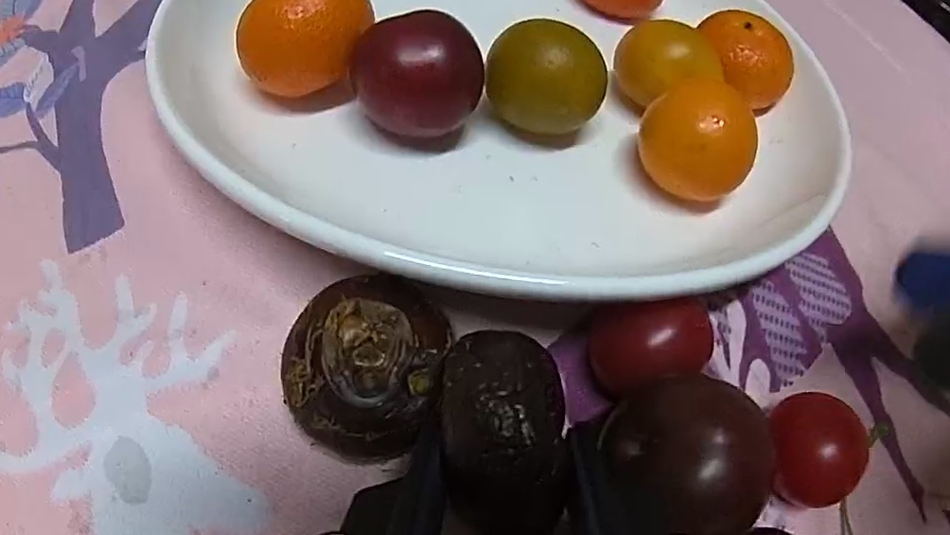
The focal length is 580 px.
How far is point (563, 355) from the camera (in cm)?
15.3
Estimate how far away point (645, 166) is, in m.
0.173
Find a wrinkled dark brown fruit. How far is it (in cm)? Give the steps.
Pixel: (503, 391)
Opposite edges: (441, 444), (563, 431)
Size in the image = √((563 - 441)² + (444 - 431)²) = 123 px
Actual size ≈ 2.3 cm
Depth = focal length · actual size / size in the image = 580 · 2.3 / 123 = 10.8 cm
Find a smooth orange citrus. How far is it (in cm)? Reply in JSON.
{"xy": [299, 31], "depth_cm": 14.9}
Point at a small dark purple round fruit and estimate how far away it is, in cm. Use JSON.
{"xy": [688, 437], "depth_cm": 11.2}
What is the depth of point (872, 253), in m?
0.195
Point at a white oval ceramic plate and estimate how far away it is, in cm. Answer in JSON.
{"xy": [499, 211], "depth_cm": 16.5}
